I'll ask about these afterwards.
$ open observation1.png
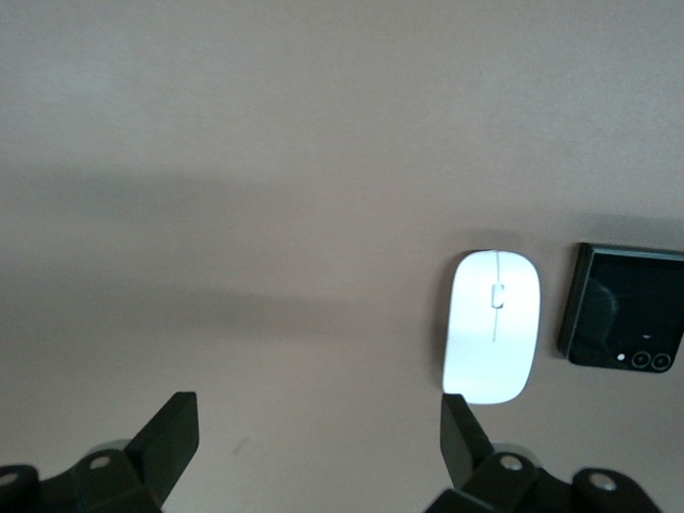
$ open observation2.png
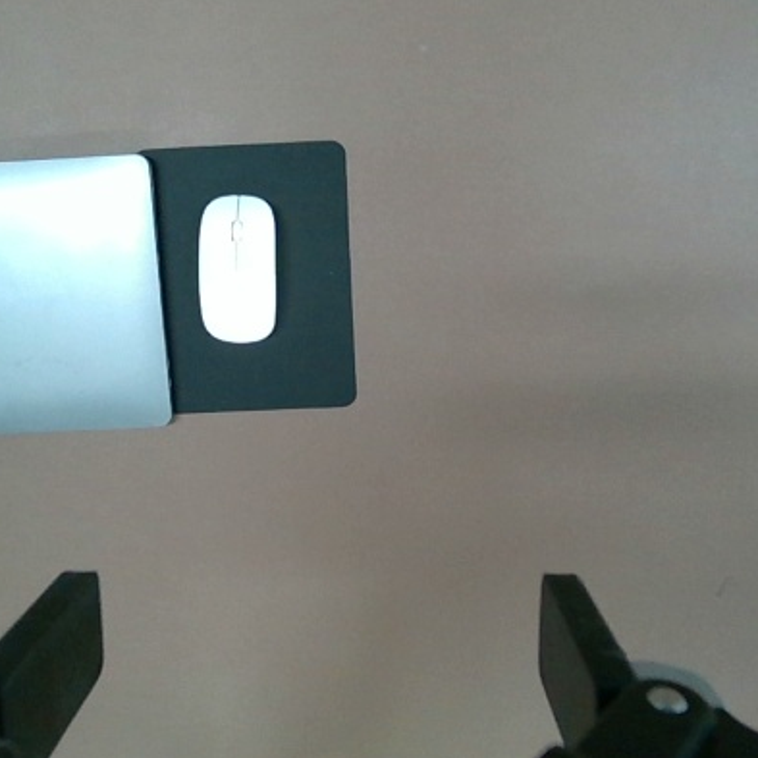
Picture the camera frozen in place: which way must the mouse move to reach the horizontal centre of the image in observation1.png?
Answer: left
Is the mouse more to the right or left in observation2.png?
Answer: left
